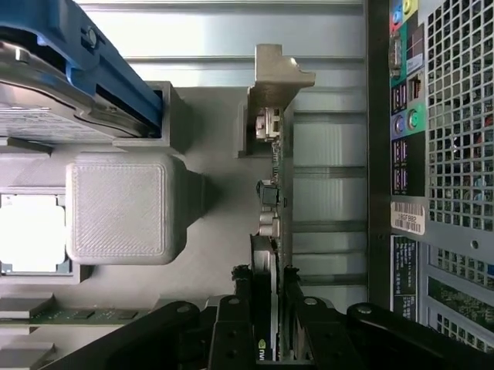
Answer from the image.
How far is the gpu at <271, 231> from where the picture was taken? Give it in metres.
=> 0.144 m
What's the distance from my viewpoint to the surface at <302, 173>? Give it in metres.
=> 0.221 m
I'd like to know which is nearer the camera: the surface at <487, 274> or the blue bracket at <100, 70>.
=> the blue bracket at <100, 70>
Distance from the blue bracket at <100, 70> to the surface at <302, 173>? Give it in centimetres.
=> 15.3 cm
